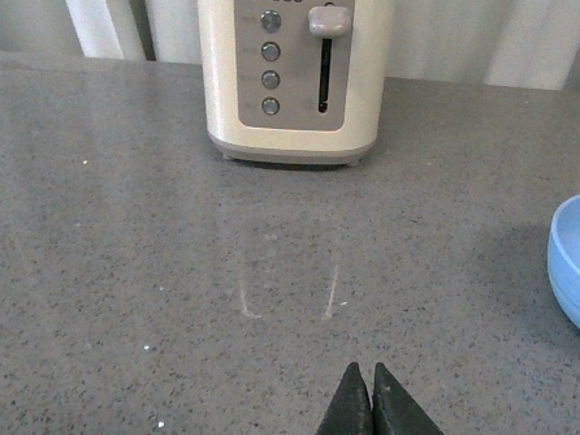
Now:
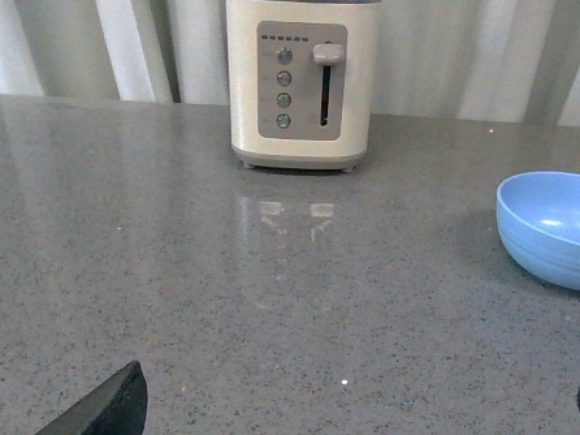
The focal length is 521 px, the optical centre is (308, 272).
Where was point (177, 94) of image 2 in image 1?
[150, 48]
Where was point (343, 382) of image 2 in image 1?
out of view
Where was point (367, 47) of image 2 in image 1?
[381, 9]
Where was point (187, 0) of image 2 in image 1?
out of view
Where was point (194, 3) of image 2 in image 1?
out of view
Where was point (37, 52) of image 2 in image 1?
out of view
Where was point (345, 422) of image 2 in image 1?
out of view
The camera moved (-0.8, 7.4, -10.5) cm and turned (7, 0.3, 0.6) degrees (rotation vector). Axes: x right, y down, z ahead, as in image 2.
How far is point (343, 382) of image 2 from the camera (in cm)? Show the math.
Match in image 1: out of view, so can't triangulate
Depth by eye ≈ 31.3 cm
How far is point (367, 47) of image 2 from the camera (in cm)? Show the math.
Match in image 1: (381, 9)
Lens distortion: small
With the camera's turn undone = (381, 9) rotated by (-7, -0.3, -0.6) degrees = (372, 84)
Parallax in y = 84 - 47 = 37 px
Pixels from centre = 84 - 272 = -188 px
Depth = (focal length × move down - pixels from centre × move ahead) / parallax = (521 × 7.4 - (-188) × (-10.5)) / 37 = (3855.4 - 1974) / 37 = 1881.4 / 37 = 50.8 cm
